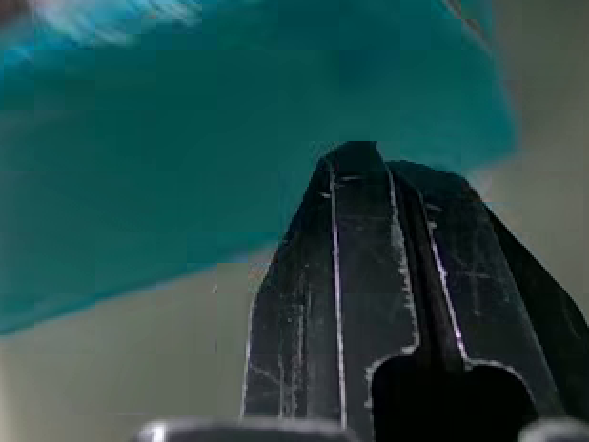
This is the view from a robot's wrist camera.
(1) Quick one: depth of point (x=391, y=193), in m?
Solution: 0.076 m
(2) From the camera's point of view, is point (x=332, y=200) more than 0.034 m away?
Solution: yes
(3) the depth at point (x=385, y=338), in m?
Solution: 0.063 m
